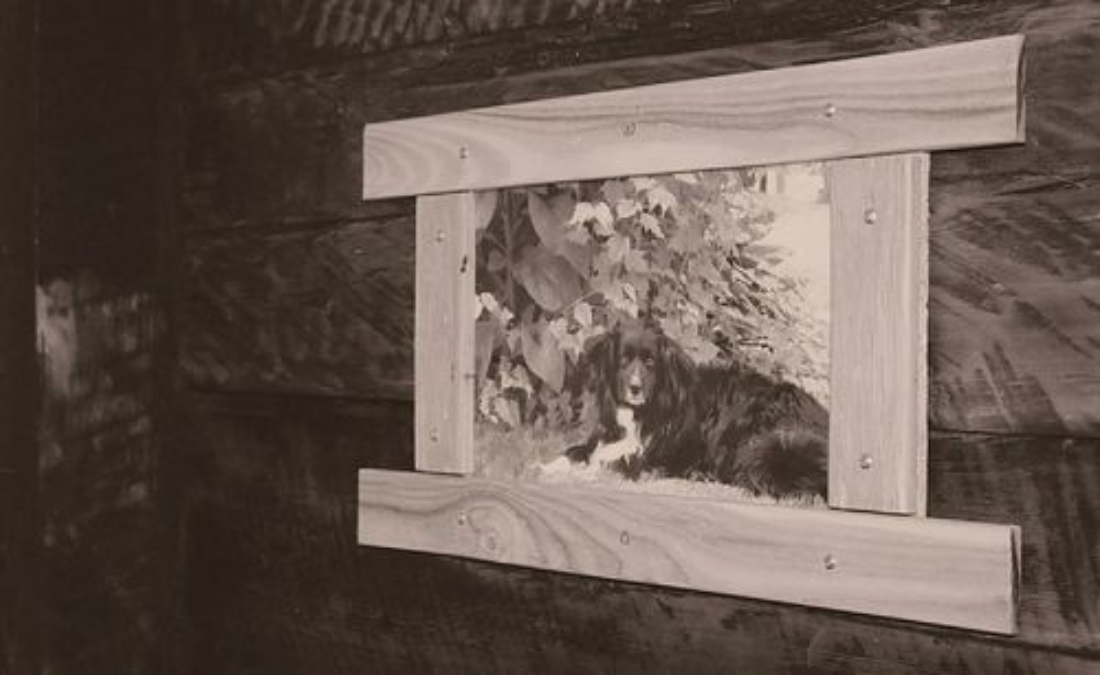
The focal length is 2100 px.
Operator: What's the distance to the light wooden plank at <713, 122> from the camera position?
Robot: around 1.85 m
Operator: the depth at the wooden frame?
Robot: around 1.75 m
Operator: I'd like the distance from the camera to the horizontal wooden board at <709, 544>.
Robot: around 1.85 m
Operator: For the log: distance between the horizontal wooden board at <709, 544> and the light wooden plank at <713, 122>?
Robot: around 0.37 m
